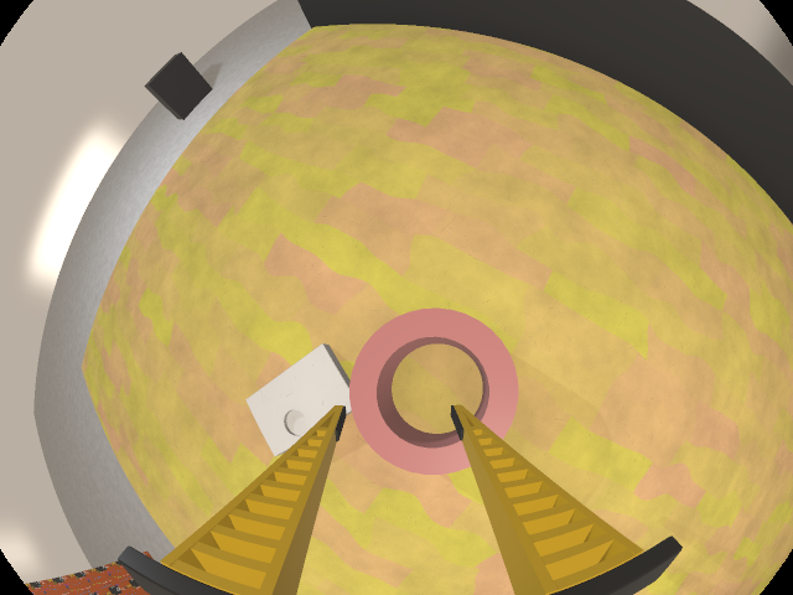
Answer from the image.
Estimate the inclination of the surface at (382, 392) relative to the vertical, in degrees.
1
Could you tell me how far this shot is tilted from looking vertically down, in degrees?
19
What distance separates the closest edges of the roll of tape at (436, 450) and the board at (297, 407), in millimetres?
5
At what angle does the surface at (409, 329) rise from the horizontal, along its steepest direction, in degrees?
0
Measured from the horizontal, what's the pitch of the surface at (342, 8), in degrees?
90
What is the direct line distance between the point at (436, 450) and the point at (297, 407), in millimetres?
129
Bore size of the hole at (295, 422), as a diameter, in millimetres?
24
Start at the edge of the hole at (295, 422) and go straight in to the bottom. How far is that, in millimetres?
4
